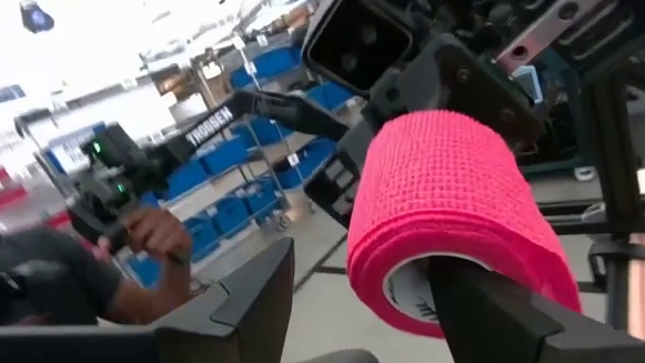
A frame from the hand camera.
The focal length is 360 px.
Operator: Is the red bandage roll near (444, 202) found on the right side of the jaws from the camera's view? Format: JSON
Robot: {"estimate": true}
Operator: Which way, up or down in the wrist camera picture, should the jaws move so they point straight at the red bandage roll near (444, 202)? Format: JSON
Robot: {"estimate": "up"}
